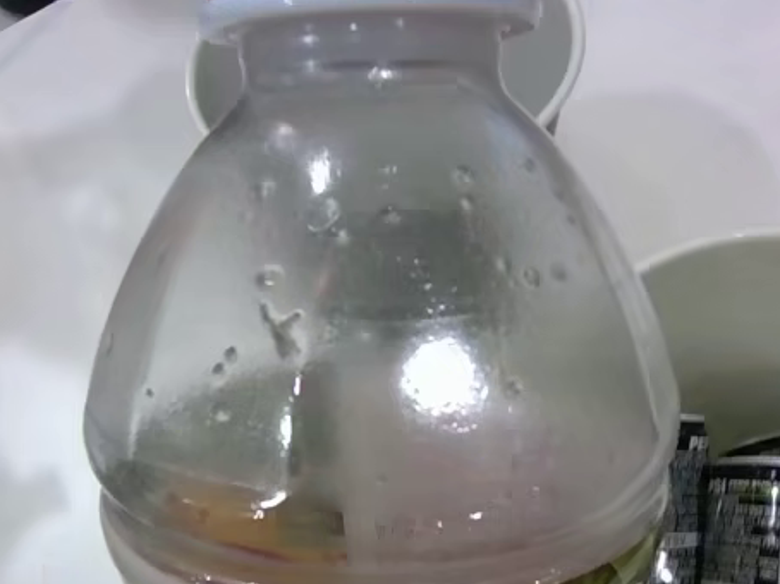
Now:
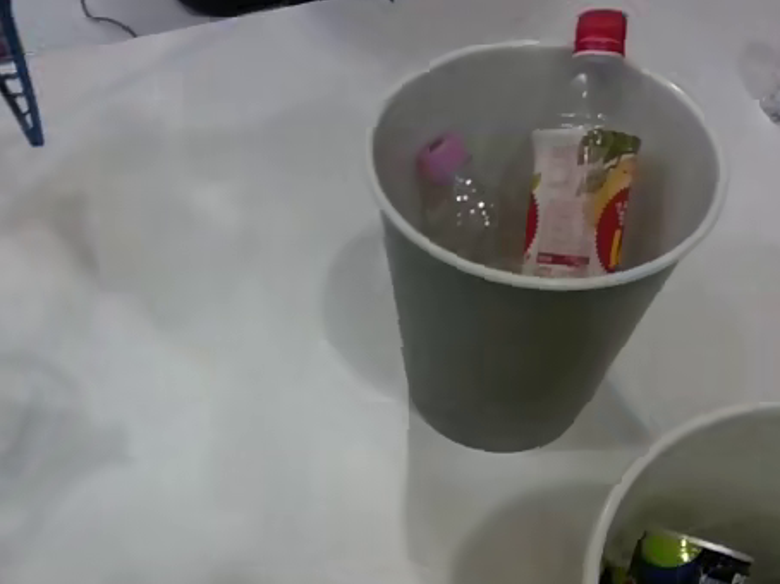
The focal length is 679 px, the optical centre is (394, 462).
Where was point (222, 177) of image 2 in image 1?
[82, 182]
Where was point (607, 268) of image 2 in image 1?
hidden
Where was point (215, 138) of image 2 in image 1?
[63, 142]
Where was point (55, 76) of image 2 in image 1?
out of view
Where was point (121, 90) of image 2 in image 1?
out of view
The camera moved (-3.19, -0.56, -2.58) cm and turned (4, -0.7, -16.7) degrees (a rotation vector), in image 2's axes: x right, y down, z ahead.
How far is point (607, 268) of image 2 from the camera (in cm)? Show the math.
Same point in image 1: hidden, so can't triangulate
Depth by eye ≈ 42.2 cm
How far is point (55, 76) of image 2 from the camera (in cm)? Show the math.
Same point in image 1: out of view, so can't triangulate
Depth by eye ≈ 77.2 cm
